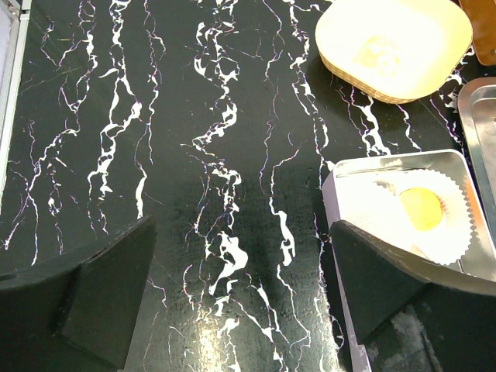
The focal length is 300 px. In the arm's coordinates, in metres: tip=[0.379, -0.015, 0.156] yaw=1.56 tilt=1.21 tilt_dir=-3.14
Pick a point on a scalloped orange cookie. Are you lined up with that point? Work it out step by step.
Scalloped orange cookie: at (421, 203)
Where the gripper would land, going straight down: (252, 260)
Error right in the image: about 0.159 m
Error up in the image: about 0.051 m
Image right, in the arm's axes = (cos(yaw), sin(yaw)) = (cos(1.56), sin(1.56)) = (0.011, 1.000)
Image up, in the arm's axes = (-sin(yaw), cos(yaw)) = (-1.000, 0.011)
Move = error right * image right + error up * image up = 0.159 * (0.011, 1.000) + 0.051 * (-1.000, 0.011) = (-0.049, 0.160) m
Goal = tip + move = (0.379, -0.015) + (-0.049, 0.160) = (0.330, 0.145) m
Length of the move = sqrt((-0.049)^2 + 0.160^2) = 0.167 m
Lined up (within 0.02 m)? 0.167 >= 0.02, so no
